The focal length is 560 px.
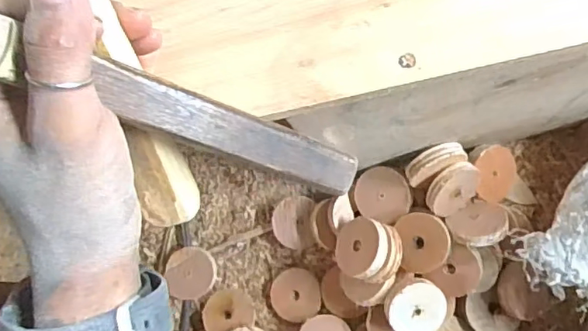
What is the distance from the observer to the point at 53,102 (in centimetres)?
18.8

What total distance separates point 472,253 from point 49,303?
34.7cm

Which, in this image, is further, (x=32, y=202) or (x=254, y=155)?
(x=254, y=155)

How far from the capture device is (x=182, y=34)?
26.7 centimetres

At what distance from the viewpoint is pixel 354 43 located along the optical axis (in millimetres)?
257

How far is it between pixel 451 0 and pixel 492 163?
0.277 meters

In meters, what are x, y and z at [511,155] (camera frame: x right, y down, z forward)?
(0.201, -0.009, 0.511)

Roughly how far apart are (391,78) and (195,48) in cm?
9.3

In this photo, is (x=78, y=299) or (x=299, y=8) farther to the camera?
(x=299, y=8)

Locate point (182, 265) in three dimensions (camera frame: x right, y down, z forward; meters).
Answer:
(-0.113, 0.101, 0.571)

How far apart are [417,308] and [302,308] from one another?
0.410 ft

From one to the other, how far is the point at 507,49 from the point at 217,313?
0.407 metres

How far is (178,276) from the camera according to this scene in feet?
1.869

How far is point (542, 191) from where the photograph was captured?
1.697ft

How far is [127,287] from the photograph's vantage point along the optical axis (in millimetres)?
238

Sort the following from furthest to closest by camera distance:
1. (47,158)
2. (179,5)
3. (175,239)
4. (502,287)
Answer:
(175,239) > (502,287) > (179,5) > (47,158)

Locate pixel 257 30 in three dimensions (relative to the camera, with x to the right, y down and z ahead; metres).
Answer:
(-0.017, -0.064, 0.265)

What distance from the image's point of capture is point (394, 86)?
0.837 ft

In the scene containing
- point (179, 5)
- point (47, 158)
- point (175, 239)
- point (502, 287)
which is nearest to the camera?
point (47, 158)

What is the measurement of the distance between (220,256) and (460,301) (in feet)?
0.786

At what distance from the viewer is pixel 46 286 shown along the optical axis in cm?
22.2

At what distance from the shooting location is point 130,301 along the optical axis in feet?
0.783
